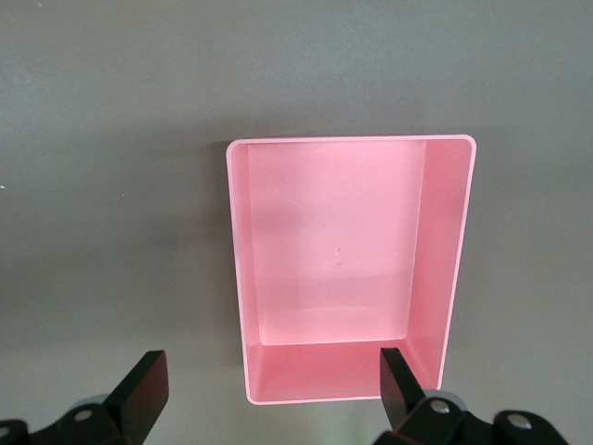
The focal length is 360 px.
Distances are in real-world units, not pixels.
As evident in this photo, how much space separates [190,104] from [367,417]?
545 millimetres

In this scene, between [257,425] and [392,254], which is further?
[257,425]

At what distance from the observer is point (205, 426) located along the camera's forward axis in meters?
0.583

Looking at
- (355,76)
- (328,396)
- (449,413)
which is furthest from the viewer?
(328,396)

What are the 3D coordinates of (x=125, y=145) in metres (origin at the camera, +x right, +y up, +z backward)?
(-0.204, 0.092, -0.429)

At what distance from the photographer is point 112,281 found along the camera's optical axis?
1.601ft

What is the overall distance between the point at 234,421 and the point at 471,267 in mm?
440

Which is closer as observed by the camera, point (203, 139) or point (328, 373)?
point (203, 139)

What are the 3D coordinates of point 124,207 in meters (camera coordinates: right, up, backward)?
(-0.217, 0.019, -0.455)

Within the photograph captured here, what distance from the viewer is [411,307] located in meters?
0.514

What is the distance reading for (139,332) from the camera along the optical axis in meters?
0.517

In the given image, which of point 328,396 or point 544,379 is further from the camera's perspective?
point 544,379

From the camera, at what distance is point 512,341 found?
0.550 meters

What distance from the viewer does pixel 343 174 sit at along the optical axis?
17.77 inches

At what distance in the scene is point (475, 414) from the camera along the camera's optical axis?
1.964 feet

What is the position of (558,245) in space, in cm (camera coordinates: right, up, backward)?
(36.6, -3.2, -49.7)

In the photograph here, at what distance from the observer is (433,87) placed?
420 mm

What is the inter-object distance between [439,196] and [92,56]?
421mm

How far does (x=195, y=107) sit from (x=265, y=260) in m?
0.211

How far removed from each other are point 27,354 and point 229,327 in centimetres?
29.8

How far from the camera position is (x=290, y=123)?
428mm

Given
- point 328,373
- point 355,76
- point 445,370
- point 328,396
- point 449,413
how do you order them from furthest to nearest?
point 445,370, point 328,373, point 328,396, point 355,76, point 449,413

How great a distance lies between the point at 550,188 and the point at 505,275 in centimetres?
13.2
